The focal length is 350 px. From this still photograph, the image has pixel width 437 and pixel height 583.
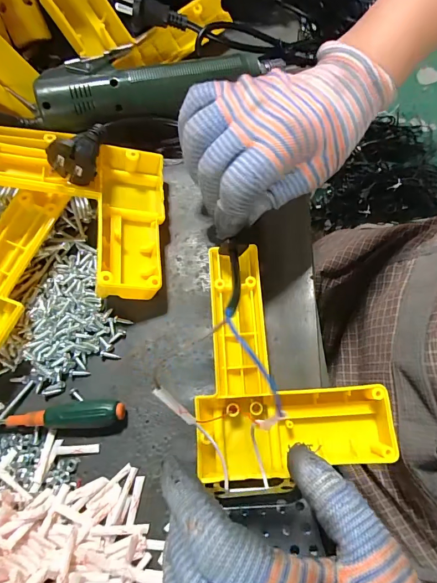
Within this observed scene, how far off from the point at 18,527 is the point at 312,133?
0.919 ft

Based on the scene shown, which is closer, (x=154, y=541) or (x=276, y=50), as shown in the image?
(x=154, y=541)

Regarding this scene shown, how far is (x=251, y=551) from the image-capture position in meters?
0.150

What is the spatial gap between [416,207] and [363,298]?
90.4cm

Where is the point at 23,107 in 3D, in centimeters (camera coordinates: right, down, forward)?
(-15.5, -14.7, 28.0)

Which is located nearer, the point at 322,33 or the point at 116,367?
the point at 116,367

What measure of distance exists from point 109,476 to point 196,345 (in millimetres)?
101

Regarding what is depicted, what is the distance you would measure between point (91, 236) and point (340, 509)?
0.827ft

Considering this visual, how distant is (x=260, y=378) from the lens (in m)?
0.226

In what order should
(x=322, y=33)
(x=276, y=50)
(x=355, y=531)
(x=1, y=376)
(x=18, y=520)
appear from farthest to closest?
(x=322, y=33) → (x=276, y=50) → (x=1, y=376) → (x=18, y=520) → (x=355, y=531)

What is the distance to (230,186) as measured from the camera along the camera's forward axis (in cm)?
19.4

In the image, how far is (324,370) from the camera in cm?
24.5

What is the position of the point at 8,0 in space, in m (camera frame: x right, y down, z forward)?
(-0.171, -0.238, 0.286)

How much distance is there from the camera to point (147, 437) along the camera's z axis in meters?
0.238

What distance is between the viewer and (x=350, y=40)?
23.1cm

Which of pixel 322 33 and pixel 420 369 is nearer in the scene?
pixel 420 369

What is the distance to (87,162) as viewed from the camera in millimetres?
237

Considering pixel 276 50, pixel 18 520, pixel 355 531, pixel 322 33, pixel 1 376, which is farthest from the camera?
pixel 322 33

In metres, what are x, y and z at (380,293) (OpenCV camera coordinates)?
(0.160, 0.002, 0.347)

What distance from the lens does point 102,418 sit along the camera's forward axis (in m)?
0.228

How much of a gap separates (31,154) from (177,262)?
0.128 m

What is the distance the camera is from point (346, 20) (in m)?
0.377

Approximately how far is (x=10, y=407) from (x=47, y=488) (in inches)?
2.34
